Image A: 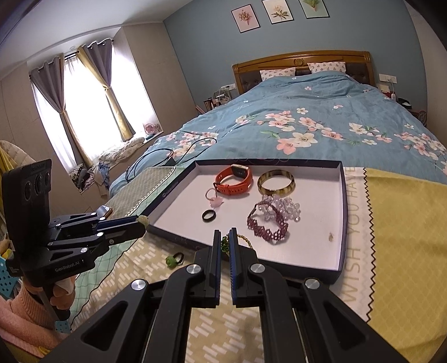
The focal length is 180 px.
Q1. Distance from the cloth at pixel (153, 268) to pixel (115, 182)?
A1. 987 mm

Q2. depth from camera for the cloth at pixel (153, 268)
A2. 213 mm

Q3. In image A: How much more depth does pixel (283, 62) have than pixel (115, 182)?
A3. 700 mm

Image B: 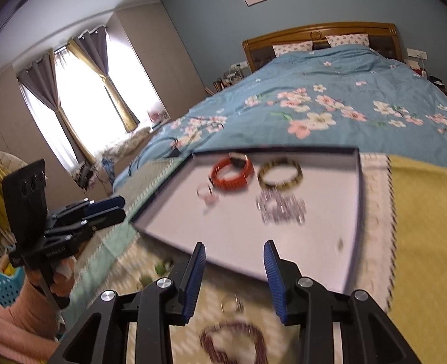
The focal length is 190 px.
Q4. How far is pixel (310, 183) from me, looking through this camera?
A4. 228 mm

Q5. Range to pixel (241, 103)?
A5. 942 mm

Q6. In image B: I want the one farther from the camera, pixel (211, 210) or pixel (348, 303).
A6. Pixel (211, 210)

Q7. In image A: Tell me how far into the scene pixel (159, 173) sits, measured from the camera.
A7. 485 mm

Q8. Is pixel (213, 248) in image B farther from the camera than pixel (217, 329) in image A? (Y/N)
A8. Y

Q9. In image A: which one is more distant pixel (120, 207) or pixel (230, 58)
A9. Pixel (230, 58)

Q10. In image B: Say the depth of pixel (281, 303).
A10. 65 mm

